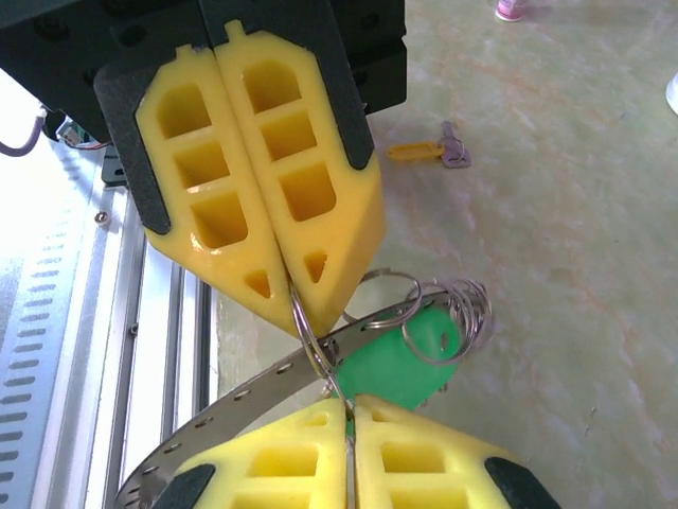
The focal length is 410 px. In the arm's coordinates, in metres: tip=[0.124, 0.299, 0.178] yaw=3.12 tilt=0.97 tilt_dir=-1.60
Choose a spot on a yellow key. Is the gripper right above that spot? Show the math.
Yellow key: pixel (415, 152)
Spot straight below the gripper: (349, 468)
Error right in the picture ≈ 0.060 m
Error up in the picture ≈ 0.232 m
Picture right, in the arm's axes = (cos(yaw), sin(yaw)) = (cos(3.12), sin(3.12)) = (-1.000, 0.022)
Picture up, in the arm's axes = (-sin(yaw), cos(yaw)) = (-0.022, -1.000)
Move = error right × picture right + error up × picture up = 0.060 × (-1.000, 0.022) + 0.232 × (-0.022, -1.000) = (-0.065, -0.231) m
Target = tip + move = (0.124, 0.299) + (-0.065, -0.231) = (0.059, 0.068) m
Length of the move = √((-0.065)² + (-0.231)²) = 0.240 m
Lined up (within 0.02 m)? 0.240 ≥ 0.02, so no
